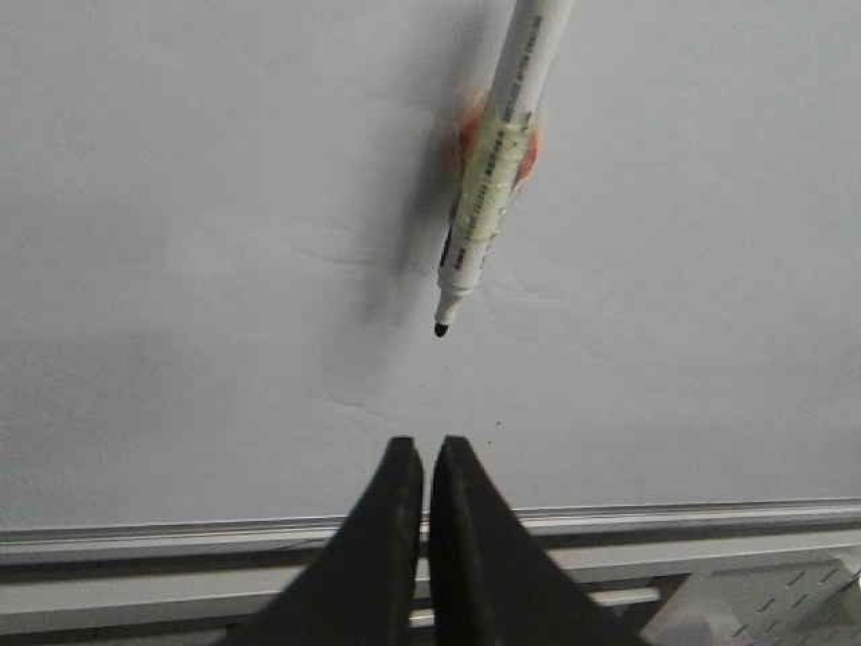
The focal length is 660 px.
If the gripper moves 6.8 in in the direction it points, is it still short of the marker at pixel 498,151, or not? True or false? False
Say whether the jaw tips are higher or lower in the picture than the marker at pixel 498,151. Lower
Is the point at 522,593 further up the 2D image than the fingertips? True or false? False
